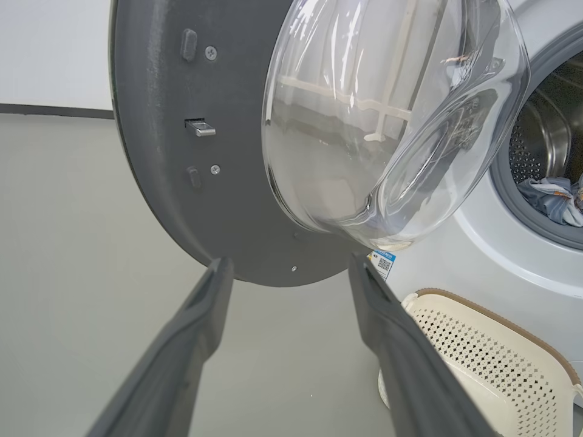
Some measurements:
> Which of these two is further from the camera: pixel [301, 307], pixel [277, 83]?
pixel [301, 307]
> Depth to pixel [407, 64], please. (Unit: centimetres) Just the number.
20.0
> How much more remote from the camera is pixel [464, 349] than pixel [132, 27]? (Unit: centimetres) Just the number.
41.3
